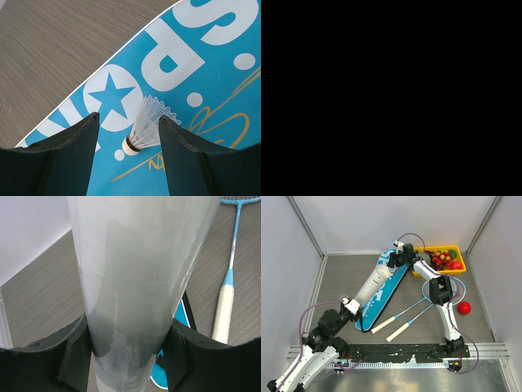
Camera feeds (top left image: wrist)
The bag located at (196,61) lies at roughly 21 centimetres from the camera.
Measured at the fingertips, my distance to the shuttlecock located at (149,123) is 6 centimetres.
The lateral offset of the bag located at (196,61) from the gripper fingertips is 9 centimetres to the right.
